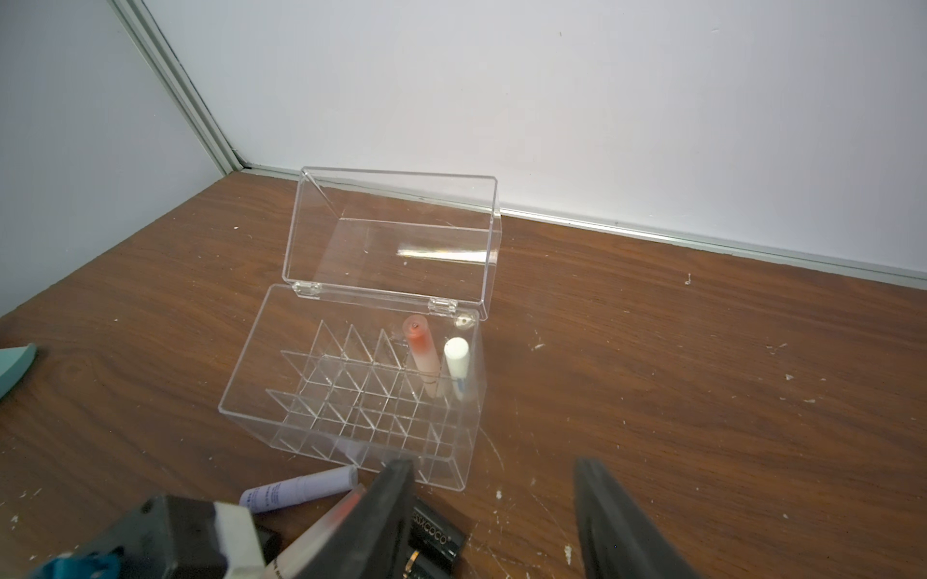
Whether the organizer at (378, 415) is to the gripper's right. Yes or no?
No.

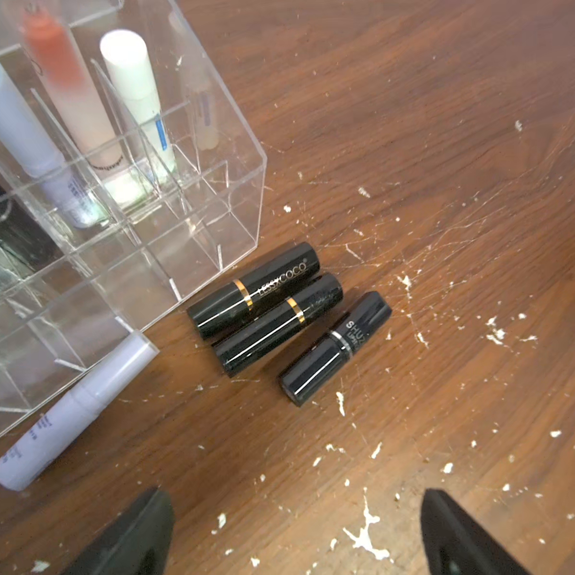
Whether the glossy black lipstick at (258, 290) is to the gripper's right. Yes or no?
No.

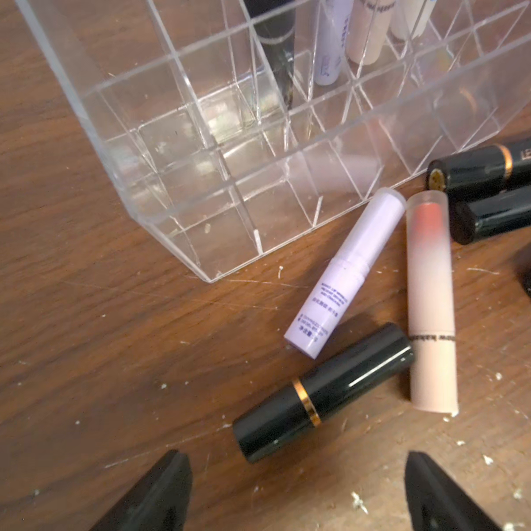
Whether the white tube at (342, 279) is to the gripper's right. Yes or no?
Yes.

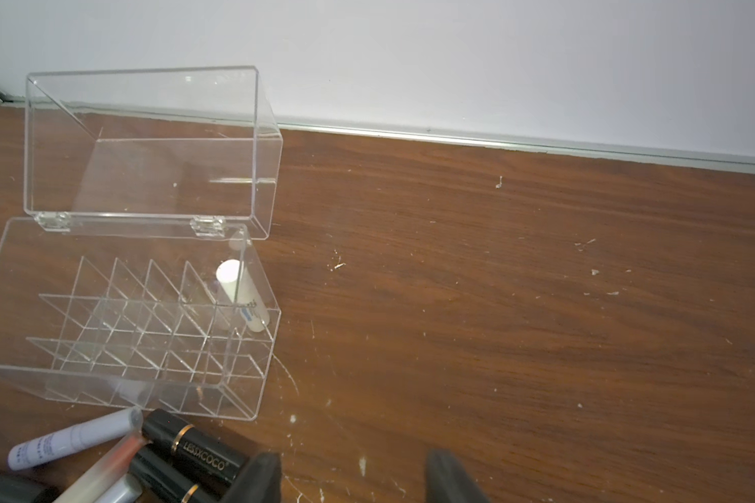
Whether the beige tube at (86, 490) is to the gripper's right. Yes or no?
No.

